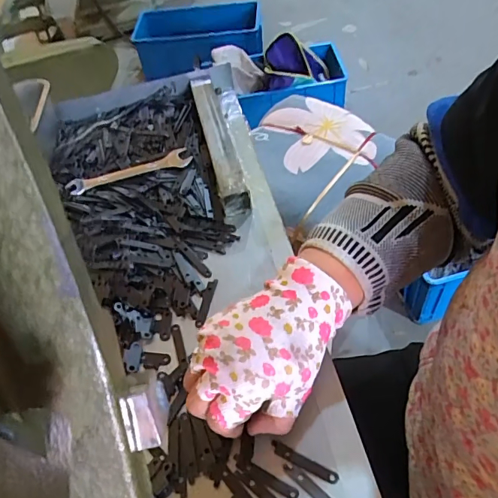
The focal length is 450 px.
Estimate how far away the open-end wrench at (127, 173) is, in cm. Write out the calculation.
Opposite edges: (66, 188), (191, 156)
Actual span parallel to the image plane: about 15.2 cm
Span in pixels = sqrt((191 - 66)^2 + (188 - 156)^2) = 129 px
Depth = focal length * actual span / span in pixels = 450 * 15.2 / 129 = 53.0 cm
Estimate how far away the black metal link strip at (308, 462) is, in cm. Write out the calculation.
Opposite edges: (272, 445), (337, 482)
Actual span parallel to the image plane: about 5.5 cm
Span in pixels = sqrt((337 - 272)^2 + (482 - 445)^2) = 75 px
Depth = focal length * actual span / span in pixels = 450 * 5.5 / 75 = 33.0 cm
